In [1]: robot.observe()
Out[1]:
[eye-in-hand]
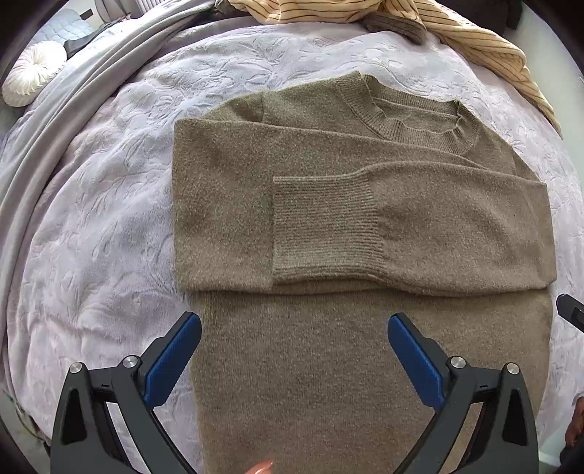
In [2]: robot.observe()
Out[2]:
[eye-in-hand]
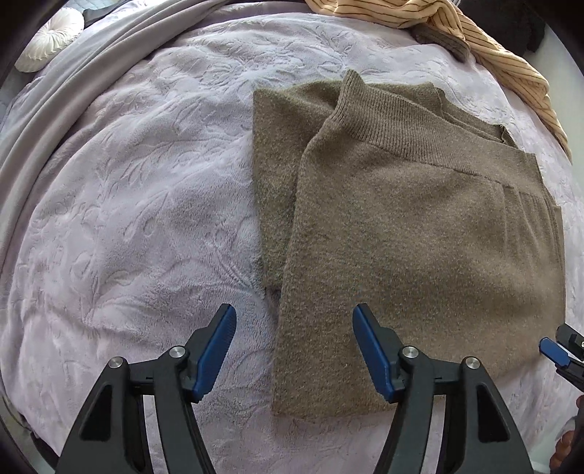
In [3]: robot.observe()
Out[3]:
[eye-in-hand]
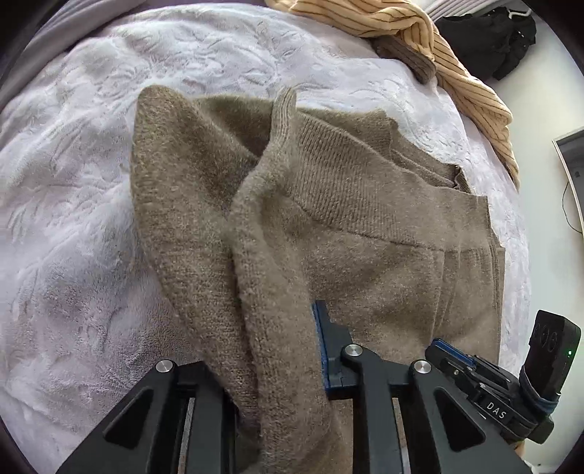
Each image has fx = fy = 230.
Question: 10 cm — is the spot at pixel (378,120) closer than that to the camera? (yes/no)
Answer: No

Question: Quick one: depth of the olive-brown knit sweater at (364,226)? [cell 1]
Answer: 14.9 cm

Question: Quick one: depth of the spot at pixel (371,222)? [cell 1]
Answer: 15.0 cm

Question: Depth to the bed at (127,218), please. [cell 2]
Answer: 15.1 cm

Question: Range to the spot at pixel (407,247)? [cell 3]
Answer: 14.7 cm

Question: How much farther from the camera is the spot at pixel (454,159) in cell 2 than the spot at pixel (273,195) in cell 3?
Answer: 5.1 cm

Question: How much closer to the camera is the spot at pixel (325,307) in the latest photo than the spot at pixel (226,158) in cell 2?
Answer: 5.7 cm

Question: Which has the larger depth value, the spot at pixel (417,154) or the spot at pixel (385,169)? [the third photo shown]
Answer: The spot at pixel (417,154)

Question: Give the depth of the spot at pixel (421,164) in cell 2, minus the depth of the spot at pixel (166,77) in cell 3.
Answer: 4.2 cm

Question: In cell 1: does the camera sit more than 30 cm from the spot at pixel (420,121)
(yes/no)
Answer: No

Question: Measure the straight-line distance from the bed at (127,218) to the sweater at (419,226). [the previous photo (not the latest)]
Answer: 23.0 cm

